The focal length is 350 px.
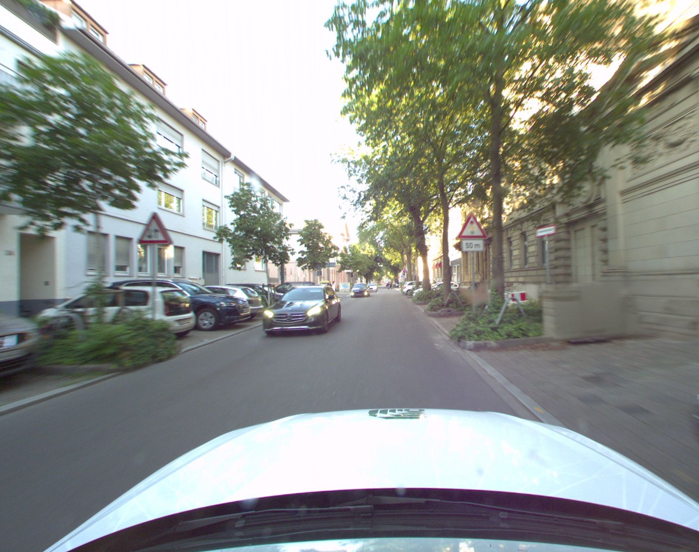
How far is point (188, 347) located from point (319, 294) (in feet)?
15.4

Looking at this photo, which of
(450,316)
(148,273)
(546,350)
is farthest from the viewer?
(148,273)

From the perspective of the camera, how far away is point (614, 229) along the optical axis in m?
11.1

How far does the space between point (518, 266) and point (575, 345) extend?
15.1 metres

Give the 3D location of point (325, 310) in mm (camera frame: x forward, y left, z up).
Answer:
(10785, 638, -1044)

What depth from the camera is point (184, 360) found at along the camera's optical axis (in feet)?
25.7

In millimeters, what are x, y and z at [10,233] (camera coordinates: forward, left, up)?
(12165, 10296, 1276)

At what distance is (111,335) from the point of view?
7.05 m

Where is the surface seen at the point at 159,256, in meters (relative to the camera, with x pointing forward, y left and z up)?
(20.00, 9.90, 1.04)

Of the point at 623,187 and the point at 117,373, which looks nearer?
the point at 117,373

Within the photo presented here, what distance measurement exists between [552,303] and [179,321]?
9.48m

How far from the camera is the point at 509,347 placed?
706cm

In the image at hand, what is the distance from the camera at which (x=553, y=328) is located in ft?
23.5

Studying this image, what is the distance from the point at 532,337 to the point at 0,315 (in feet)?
31.5

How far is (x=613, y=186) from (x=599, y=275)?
3641 millimetres

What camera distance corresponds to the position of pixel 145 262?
18569mm

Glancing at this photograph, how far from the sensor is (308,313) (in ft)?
34.1

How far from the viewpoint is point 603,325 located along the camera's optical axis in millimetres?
6975

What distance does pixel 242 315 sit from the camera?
12.6 meters

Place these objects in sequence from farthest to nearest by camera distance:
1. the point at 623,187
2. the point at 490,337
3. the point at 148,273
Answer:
the point at 148,273 → the point at 623,187 → the point at 490,337

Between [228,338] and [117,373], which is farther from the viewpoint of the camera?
[228,338]

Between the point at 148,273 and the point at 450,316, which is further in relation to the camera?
the point at 148,273

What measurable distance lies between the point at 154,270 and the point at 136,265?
4.20 feet
